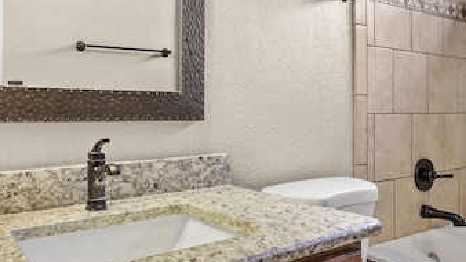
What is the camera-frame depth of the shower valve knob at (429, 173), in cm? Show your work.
Edge pixels: (413, 175), (453, 175)
Actual size parallel to the image plane ≈ 20.3 cm
Size in the image = 453 - 413 = 40 px
Focal length ≈ 410 px
Distance = focal length * actual size / size in the image = 410 * 20.3 / 40 = 208.1 cm
